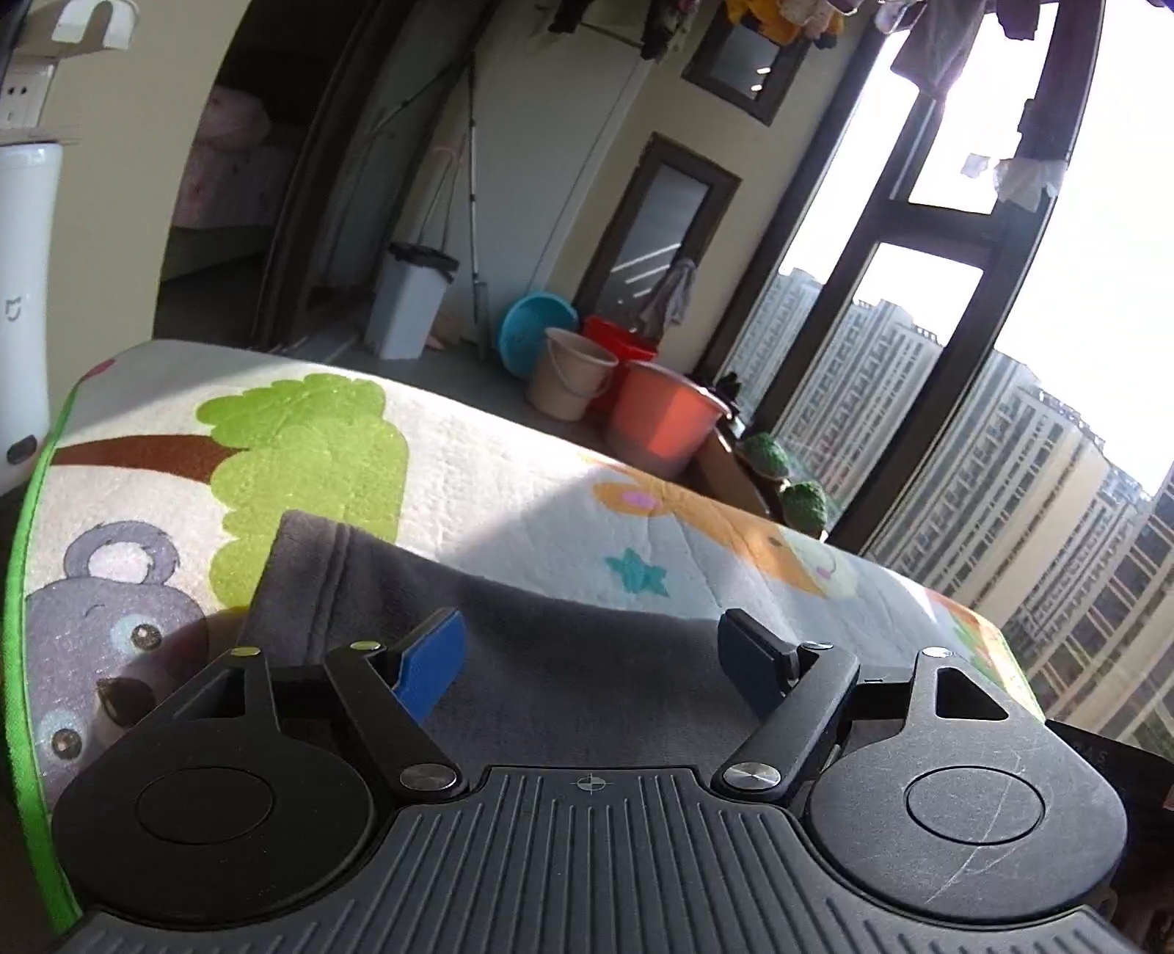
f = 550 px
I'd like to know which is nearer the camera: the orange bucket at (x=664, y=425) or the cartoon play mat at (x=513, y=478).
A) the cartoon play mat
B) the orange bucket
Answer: A
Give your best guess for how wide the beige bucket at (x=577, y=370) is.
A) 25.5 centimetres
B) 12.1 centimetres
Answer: A
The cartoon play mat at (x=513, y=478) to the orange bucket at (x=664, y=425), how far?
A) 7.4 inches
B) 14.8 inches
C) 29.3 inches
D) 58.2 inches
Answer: D
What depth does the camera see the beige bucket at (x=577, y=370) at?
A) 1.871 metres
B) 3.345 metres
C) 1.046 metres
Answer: A
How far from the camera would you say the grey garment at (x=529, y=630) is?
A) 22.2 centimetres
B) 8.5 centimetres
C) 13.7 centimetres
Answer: A
